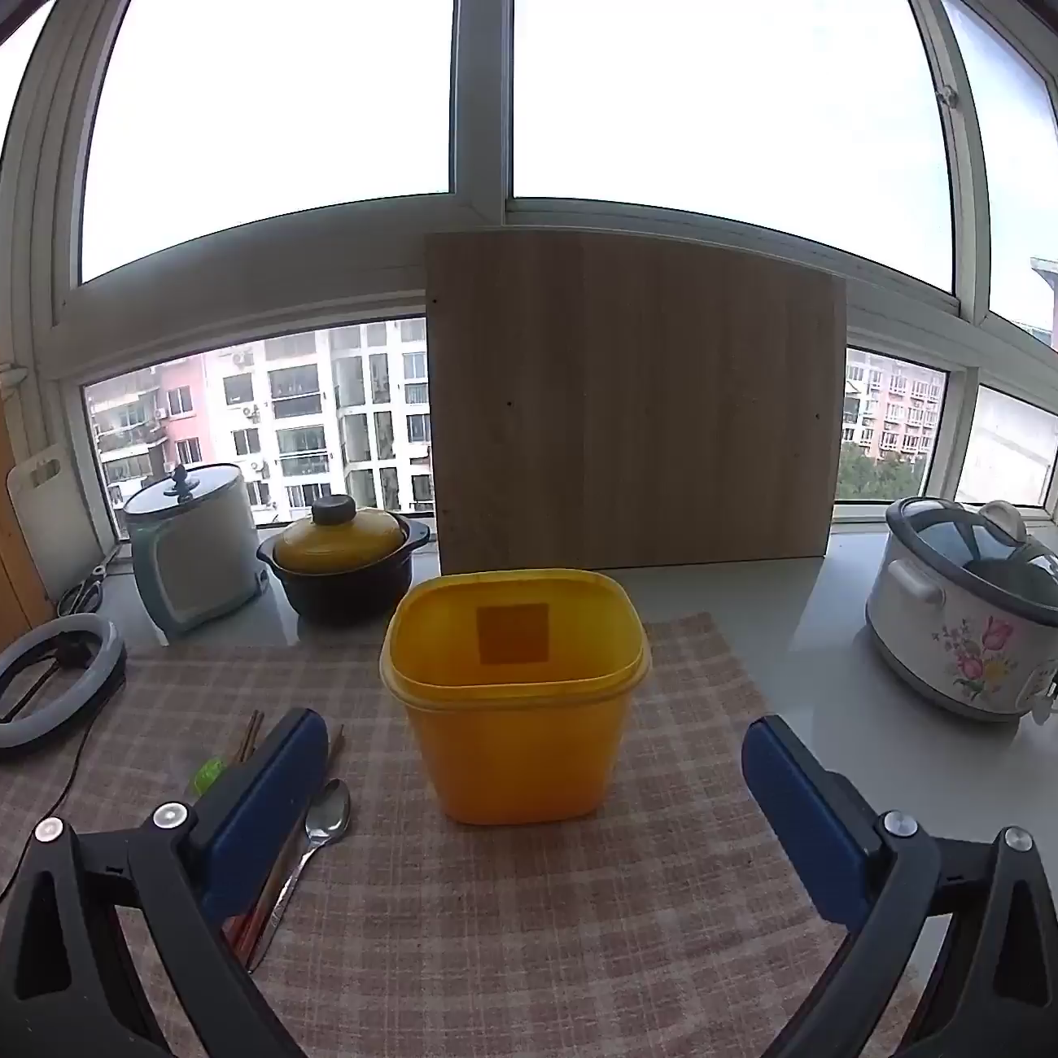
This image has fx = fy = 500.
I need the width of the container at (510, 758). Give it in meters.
0.114 m.
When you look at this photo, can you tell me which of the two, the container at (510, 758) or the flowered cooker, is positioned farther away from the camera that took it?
The flowered cooker.
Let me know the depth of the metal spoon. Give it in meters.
0.309 m.
